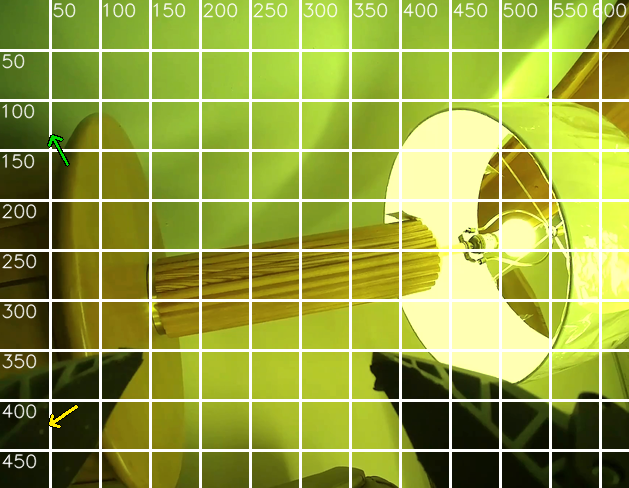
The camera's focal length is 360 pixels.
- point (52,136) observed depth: 56.8 centimetres
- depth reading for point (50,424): 6.2 centimetres
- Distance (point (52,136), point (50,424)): 70.3 centimetres
